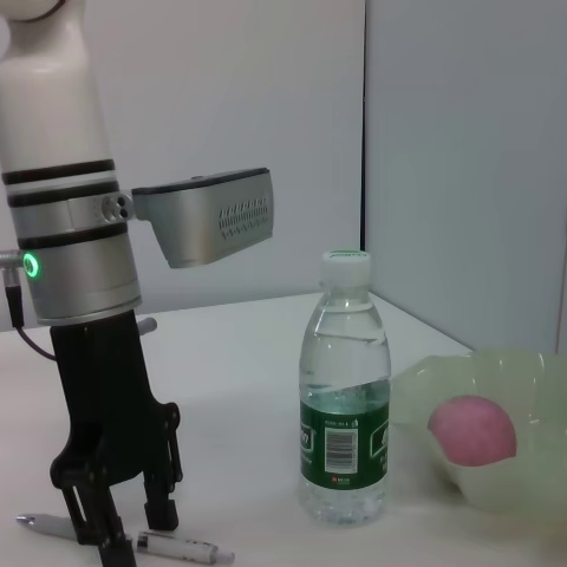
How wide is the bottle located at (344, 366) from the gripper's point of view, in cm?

5.7

